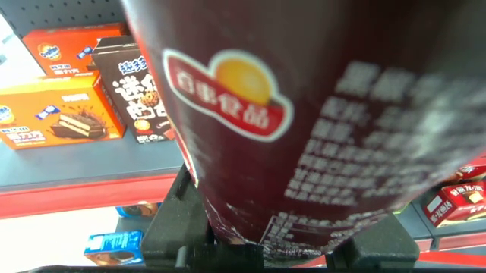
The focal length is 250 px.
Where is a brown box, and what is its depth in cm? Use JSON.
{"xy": [118, 59], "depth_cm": 28.3}
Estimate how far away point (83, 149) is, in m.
0.38
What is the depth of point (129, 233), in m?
0.59
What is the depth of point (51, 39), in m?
0.44
